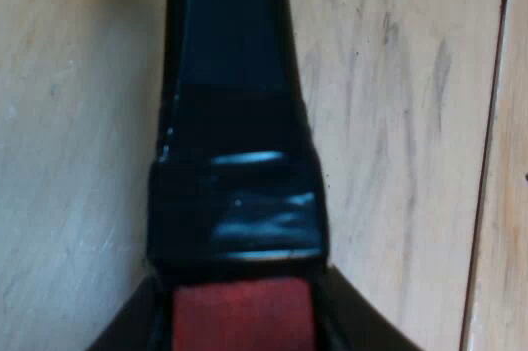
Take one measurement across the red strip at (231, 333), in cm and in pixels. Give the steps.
True span ≈ 2.1 cm
Opposite edges: (173, 333), (314, 333)
Span in the image = 314 − 173 = 141 px
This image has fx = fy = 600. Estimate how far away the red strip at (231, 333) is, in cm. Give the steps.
Depth = focal length × true span / span in the image = 600 × 2.1 / 141 = 8.9 cm
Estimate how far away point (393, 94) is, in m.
0.22
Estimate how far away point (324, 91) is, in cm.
21.9
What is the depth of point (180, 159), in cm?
9.4
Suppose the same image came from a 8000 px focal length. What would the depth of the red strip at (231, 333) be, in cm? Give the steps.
Depth = focal length × true span / span in the image = 8000 × 2.1 / 141 = 119.1 cm
